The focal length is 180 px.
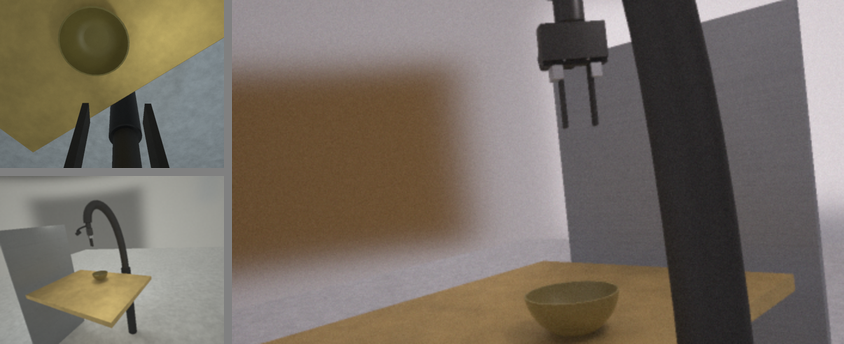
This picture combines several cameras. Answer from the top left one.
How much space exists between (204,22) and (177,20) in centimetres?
5.3

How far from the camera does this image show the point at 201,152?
1.512 meters

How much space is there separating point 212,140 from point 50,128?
4.549 feet

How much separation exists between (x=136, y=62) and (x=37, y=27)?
217 mm

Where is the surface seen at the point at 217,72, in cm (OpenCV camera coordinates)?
(67.3, -7.3, 115.2)

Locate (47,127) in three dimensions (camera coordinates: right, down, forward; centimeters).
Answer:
(-17.4, 12.0, 50.5)

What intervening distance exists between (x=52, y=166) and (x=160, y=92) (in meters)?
1.146

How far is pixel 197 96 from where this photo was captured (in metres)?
1.245

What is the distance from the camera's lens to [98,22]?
36.2 centimetres

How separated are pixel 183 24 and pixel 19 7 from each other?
32.0cm

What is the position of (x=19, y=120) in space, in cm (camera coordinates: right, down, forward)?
(-24.4, 9.7, 49.4)

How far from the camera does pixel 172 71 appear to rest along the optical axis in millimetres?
1157

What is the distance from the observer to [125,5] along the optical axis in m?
0.349

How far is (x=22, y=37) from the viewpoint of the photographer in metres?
0.385

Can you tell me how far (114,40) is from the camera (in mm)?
375

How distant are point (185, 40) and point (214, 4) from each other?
3.18 inches

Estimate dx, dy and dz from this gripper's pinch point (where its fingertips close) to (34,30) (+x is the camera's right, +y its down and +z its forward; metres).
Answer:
(-0.160, -0.128, 0.246)

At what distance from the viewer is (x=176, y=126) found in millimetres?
1377

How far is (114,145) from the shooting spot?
44.1cm
